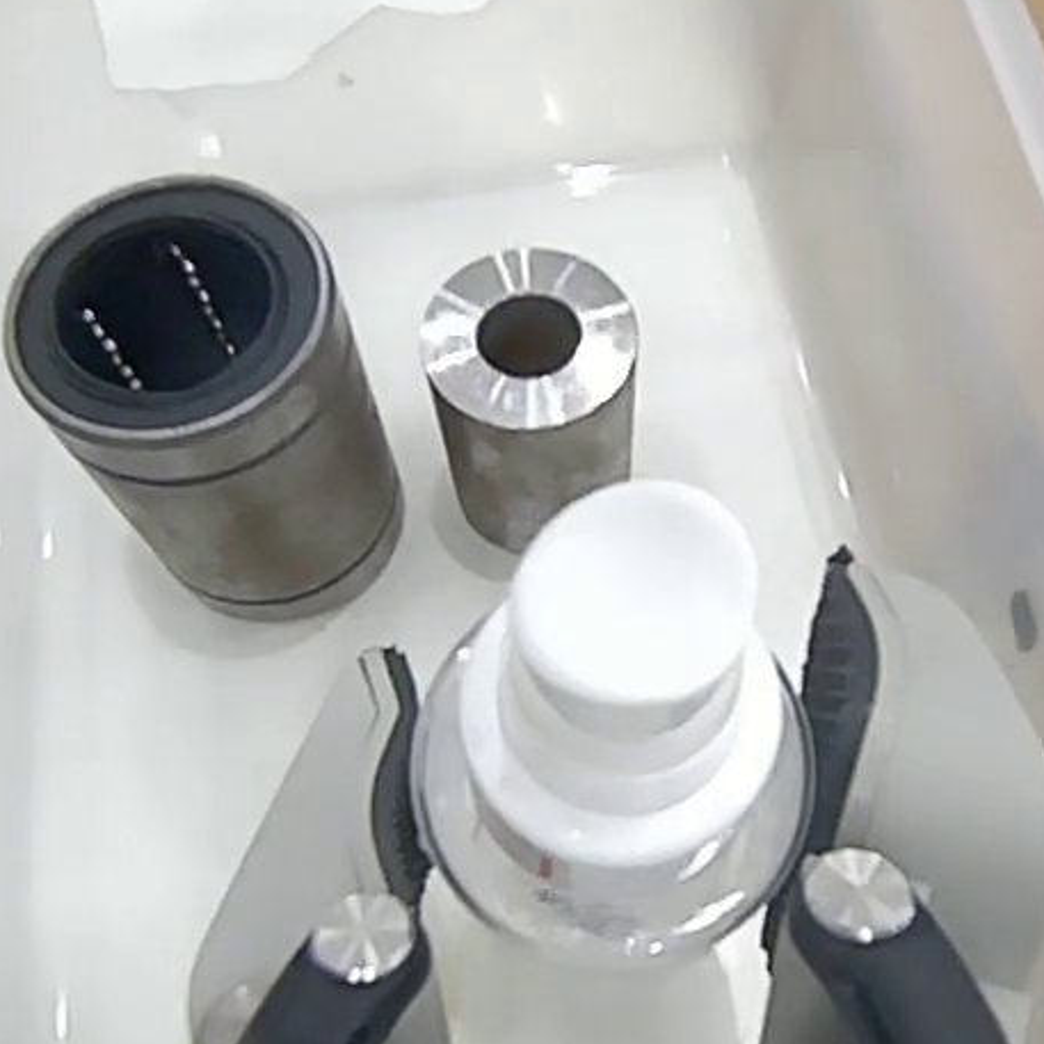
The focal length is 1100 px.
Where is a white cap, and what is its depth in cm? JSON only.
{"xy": [622, 686], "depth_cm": 8.0}
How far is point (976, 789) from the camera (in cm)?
10.1
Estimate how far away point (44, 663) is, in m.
0.22
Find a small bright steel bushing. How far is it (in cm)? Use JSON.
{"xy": [531, 398], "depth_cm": 18.6}
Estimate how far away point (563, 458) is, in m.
0.20
